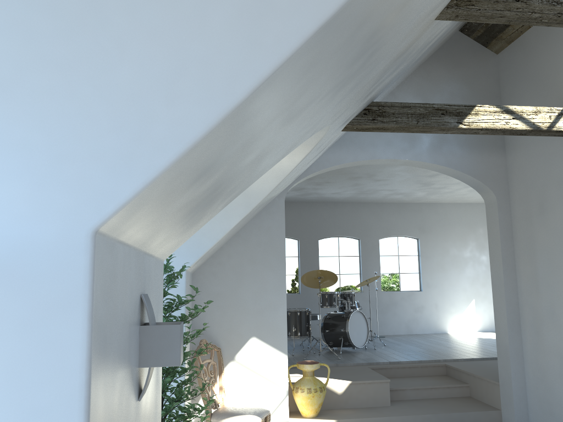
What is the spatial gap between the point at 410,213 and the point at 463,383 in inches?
204

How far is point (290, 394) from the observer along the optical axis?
590cm

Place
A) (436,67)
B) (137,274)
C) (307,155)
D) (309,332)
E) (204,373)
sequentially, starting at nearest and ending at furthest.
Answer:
(137,274)
(307,155)
(204,373)
(436,67)
(309,332)

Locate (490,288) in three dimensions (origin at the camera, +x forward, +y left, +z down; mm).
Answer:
(11140, -4780, 1765)

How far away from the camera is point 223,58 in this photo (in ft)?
3.22

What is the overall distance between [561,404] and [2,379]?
5.57m

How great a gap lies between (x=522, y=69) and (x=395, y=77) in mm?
2415

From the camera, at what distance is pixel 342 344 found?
8.25 m

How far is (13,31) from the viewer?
92cm

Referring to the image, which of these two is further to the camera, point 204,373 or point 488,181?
point 488,181

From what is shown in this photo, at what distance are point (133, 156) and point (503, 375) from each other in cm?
591

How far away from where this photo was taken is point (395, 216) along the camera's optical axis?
11.1 meters

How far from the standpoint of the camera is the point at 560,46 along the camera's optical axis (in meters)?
5.02

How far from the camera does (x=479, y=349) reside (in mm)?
8302

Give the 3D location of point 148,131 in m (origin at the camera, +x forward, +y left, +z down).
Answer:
(0.98, 0.27, -0.16)

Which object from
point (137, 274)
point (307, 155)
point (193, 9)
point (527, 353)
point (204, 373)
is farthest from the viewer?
point (527, 353)

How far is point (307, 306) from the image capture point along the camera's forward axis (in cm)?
1052

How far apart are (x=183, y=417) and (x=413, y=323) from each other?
8.46m

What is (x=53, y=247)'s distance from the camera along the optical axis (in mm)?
942

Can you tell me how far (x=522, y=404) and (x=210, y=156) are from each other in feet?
18.8

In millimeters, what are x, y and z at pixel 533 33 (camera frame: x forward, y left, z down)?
(5455, -2814, -1990)

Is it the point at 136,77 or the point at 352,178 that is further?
the point at 352,178

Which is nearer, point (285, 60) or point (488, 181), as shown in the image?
point (285, 60)
